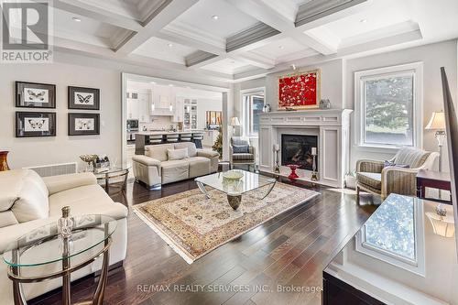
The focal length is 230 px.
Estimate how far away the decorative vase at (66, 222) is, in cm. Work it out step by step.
Edge pixels: (65, 206), (65, 238)
True span ≈ 20.8 cm
Span in the image = 238 - 206 = 32 px
Distance from the camera = focal length * true span / span in the image = 230 * 20.8 / 32 = 149.5 cm
